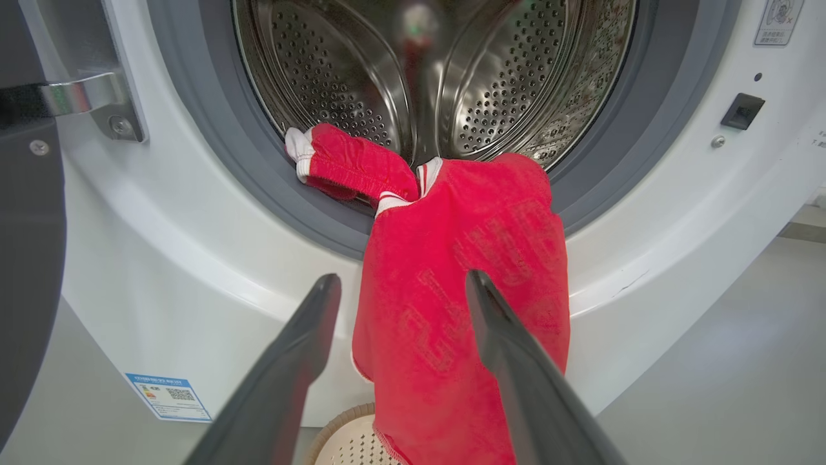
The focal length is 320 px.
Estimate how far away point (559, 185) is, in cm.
25.2
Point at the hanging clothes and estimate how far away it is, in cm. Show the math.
Location: (452, 303)
Endpoints: (357, 313), (565, 247)
Span in the image = √((565 - 357)² + (313 - 247)²) = 218 px
Physical span ≈ 15.3 cm
Distance from the camera = focal length · physical span / span in the image = 320 · 15.3 / 218 = 22.5 cm
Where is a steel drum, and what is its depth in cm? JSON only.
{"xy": [503, 71], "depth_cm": 46.0}
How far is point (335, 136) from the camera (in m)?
0.257
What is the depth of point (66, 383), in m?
0.399
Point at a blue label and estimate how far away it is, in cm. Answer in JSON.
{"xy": [169, 395], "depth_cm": 33.3}
